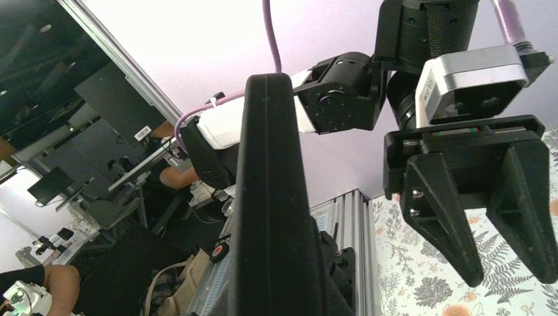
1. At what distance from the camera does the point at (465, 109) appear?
About 19.0 cm
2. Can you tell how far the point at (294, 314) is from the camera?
About 4.8 cm
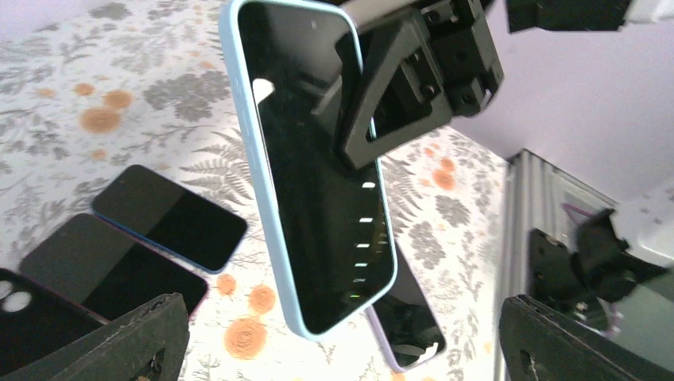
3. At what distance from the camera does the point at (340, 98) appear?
About 16.5 cm
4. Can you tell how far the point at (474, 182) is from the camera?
About 59.0 cm
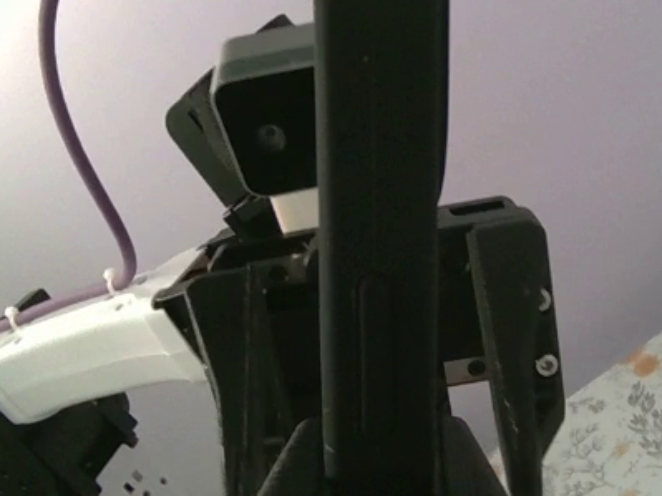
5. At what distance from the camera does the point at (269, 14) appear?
About 70.4 cm
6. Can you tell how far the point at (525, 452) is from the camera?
About 17.7 cm
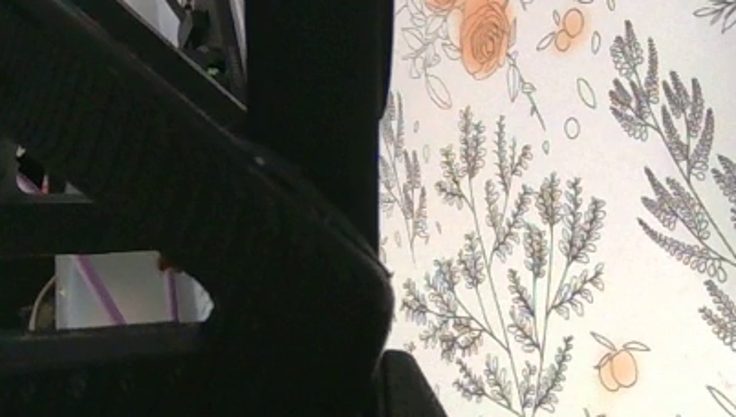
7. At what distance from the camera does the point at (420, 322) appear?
About 30.1 cm
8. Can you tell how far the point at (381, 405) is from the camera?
About 7.9 cm
